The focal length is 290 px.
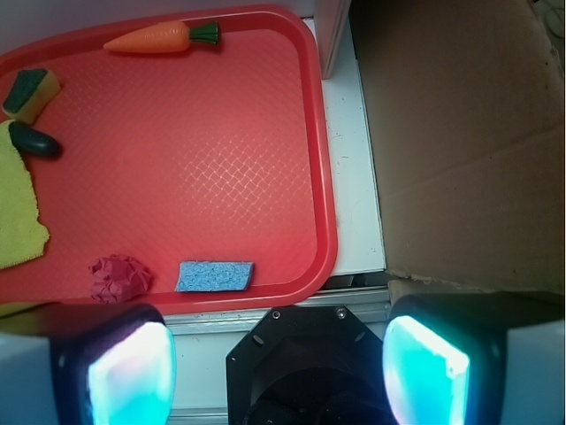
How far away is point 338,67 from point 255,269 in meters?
0.23

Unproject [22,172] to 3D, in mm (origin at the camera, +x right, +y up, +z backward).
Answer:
(-263, 48, -291)

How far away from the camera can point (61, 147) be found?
0.30m

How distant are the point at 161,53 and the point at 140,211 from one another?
17.4 cm

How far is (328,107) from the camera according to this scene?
30.0cm

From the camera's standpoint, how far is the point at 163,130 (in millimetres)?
301

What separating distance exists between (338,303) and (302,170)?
0.14 meters

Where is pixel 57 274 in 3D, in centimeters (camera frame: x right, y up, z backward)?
(-22.1, -6.0, -29.0)

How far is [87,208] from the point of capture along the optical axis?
295 mm

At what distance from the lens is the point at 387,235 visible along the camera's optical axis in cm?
27.4

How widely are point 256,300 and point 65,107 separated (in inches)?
11.52

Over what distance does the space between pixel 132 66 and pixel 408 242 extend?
329 millimetres

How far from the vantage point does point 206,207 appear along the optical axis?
29.3cm

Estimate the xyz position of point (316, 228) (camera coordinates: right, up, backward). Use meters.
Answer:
(0.047, -0.012, -0.289)

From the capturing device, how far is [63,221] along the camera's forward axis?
294mm

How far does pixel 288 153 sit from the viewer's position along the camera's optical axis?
296mm

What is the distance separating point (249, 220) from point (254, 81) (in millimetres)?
147

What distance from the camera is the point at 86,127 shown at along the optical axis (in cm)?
30.3
